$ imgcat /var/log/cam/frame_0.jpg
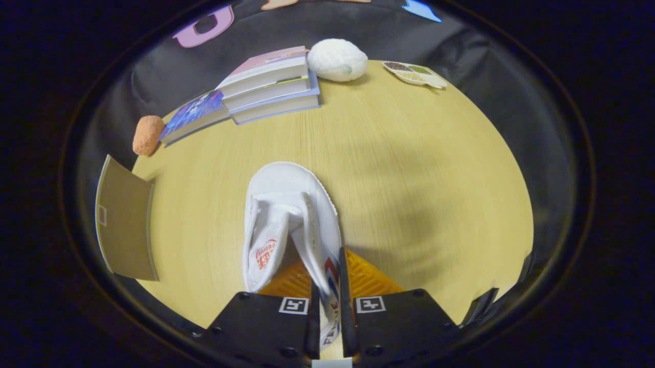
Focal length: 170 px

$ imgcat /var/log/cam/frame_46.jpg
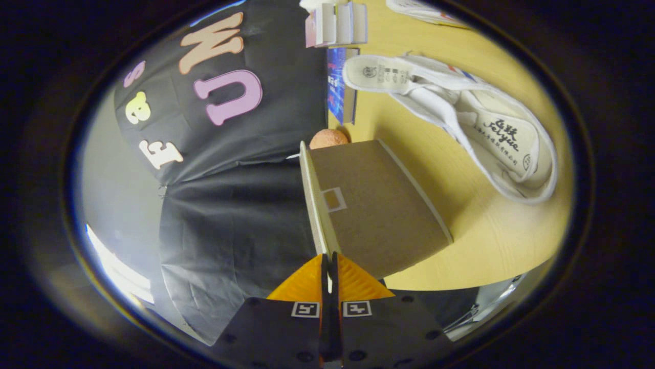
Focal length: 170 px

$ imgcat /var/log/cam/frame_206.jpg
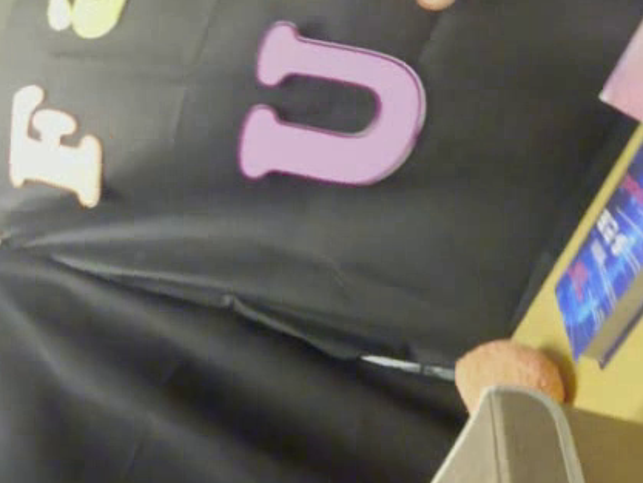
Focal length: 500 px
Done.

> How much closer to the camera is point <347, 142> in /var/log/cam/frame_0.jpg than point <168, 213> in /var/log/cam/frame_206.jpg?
31.8 inches
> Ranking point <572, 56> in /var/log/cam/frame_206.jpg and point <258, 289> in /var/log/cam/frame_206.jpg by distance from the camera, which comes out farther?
point <258, 289> in /var/log/cam/frame_206.jpg
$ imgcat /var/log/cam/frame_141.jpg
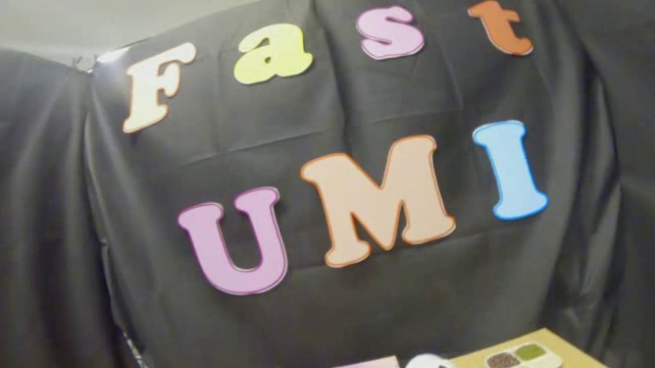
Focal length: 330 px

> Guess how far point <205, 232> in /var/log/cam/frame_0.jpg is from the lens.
7.2 inches
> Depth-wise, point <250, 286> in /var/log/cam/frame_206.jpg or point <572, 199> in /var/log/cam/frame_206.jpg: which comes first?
point <572, 199> in /var/log/cam/frame_206.jpg
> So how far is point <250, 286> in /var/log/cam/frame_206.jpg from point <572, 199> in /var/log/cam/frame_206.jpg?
25.6 inches
